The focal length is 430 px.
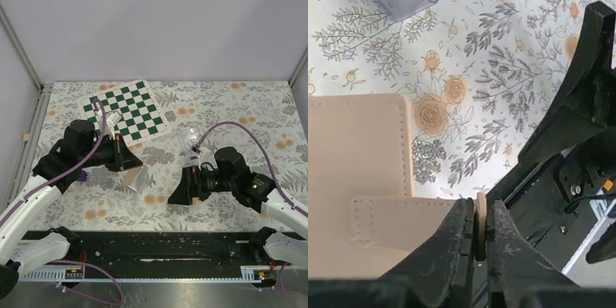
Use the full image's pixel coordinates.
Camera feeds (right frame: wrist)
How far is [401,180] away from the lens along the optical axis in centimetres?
17.3

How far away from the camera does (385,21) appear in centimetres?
40.9

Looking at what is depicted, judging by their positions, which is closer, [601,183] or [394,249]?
[394,249]

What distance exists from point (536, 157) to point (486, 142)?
16.5 cm

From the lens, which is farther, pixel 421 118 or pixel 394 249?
pixel 421 118

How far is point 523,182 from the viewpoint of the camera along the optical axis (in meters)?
0.510

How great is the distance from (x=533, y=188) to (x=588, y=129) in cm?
20.6

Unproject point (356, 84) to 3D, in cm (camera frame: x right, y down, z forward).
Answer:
(-9.4, -6.2, 38.8)

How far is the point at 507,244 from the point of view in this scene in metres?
0.099

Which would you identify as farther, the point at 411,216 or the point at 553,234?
the point at 553,234

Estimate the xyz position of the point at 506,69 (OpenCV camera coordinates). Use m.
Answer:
(0.052, -0.100, 0.502)

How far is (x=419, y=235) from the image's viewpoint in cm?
16.3

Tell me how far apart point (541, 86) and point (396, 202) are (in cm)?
40.4

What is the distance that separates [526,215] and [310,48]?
296 millimetres

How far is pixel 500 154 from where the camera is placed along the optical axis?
1.602 feet

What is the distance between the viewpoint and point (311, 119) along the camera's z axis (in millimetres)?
184

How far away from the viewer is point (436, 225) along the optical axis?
15.9 centimetres
